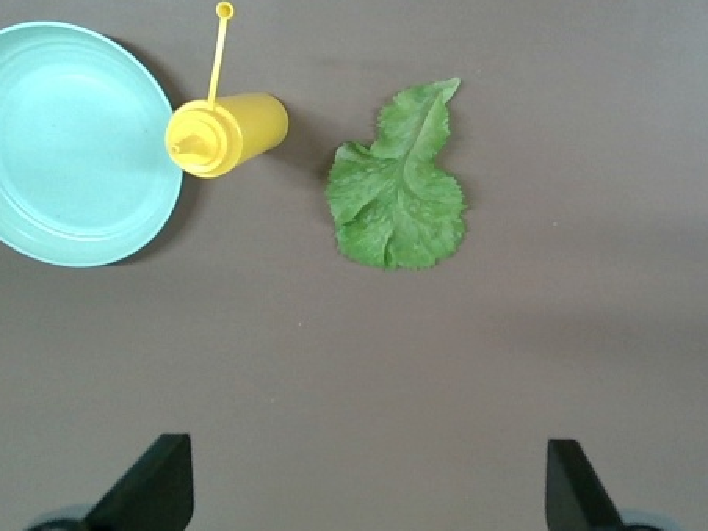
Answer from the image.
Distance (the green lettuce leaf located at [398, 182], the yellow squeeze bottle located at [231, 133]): 7 inches.
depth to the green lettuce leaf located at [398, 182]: 20 inches.
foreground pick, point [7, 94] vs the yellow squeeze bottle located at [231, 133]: The yellow squeeze bottle located at [231, 133].
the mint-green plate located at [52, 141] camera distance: 21 inches.
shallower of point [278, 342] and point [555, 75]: Point [555, 75].
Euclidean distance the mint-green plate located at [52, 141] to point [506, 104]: 15 inches.
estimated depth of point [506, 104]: 19 inches.
